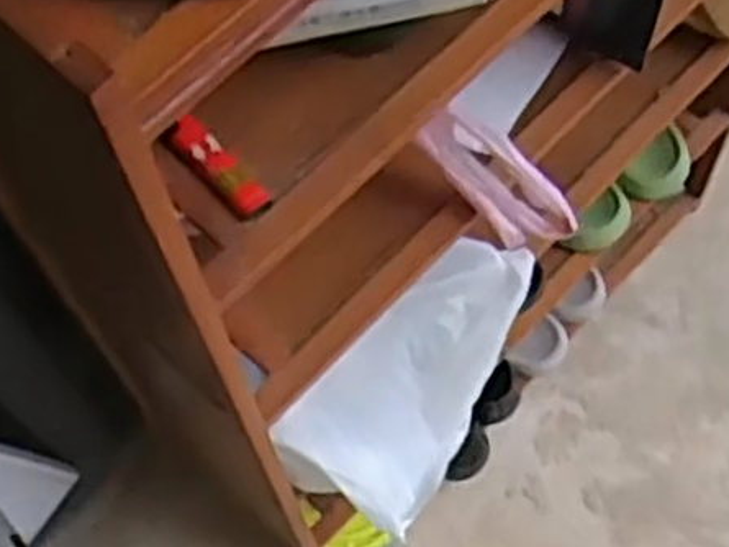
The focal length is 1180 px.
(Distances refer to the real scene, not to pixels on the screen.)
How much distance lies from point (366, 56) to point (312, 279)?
197 millimetres

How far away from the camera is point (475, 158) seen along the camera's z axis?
77.9 cm

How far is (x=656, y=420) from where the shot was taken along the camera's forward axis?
142.2 centimetres

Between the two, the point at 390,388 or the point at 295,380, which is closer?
the point at 295,380

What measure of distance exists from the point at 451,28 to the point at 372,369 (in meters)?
0.33

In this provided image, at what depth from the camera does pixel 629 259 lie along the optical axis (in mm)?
1481

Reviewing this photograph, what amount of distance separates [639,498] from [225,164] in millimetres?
839

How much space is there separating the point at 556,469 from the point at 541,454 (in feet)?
0.09

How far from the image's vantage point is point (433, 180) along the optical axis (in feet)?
2.80

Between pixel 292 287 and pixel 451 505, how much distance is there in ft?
2.10

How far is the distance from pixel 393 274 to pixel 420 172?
0.07 m

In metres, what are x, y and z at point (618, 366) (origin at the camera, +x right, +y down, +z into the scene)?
(0.315, 0.115, 1.443)

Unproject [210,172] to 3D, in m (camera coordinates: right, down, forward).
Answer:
(-0.083, -0.054, 0.649)

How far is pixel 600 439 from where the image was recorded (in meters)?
1.38

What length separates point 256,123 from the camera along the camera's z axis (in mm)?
685

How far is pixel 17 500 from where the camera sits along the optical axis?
48.23 inches

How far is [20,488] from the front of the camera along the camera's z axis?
1226 millimetres

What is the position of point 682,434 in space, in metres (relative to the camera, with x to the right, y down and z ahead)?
(0.384, 0.195, 1.396)

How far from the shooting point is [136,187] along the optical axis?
496 millimetres
